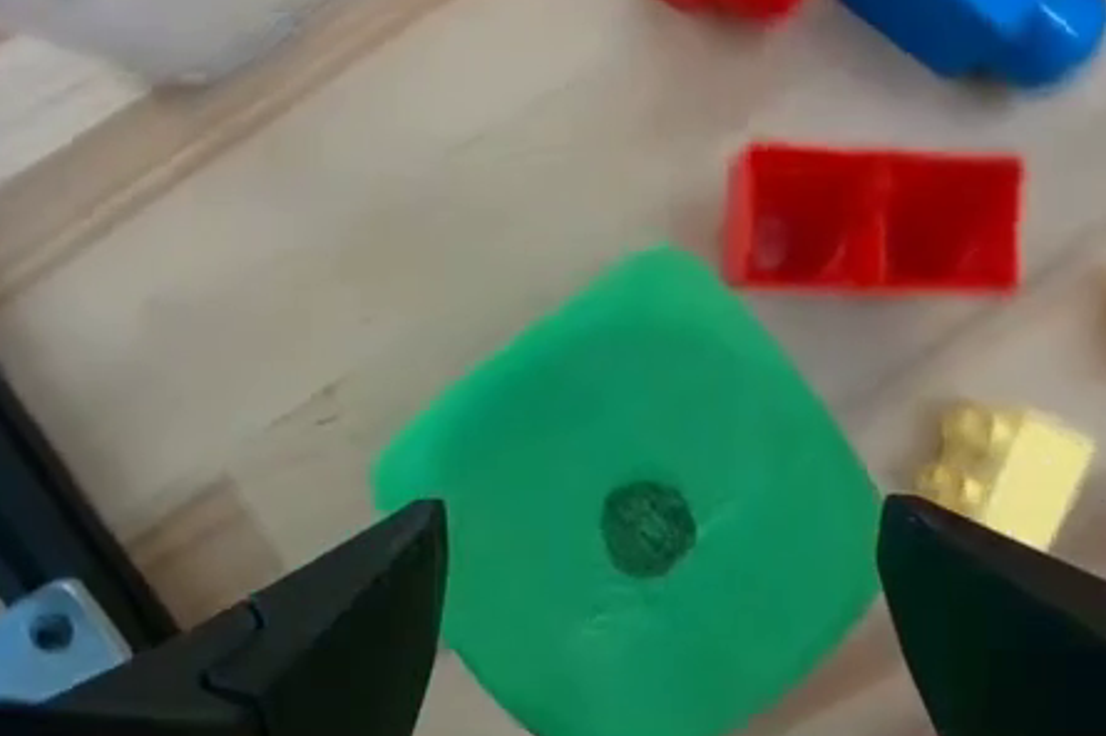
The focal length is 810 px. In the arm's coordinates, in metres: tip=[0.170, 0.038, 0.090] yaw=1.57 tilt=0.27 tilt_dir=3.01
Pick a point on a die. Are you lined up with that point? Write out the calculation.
Die: pixel (639, 530)
Spot straight below the gripper: (649, 487)
Offset right in the image ≈ -0.002 m
Offset up in the image ≈ -0.007 m
Image right, in the arm's axes = (cos(yaw), sin(yaw)) = (cos(1.57), sin(1.57)) = (0.001, 1.000)
Image up, in the arm's axes = (-sin(yaw), cos(yaw)) = (-1.000, 0.001)
Move = offset right · image right + offset up · image up = -0.002 · (0.001, 1.000) + (-0.007) · (-1.000, 0.001) = (0.007, -0.002) m
New position = tip + move = (0.170, 0.038) + (0.007, -0.002) = (0.177, 0.036) m
Distance to move = √(0.007² + (-0.002)²) = 0.007 m
Lined up (within 0.02 m)? 0.007 < 0.02, so yes
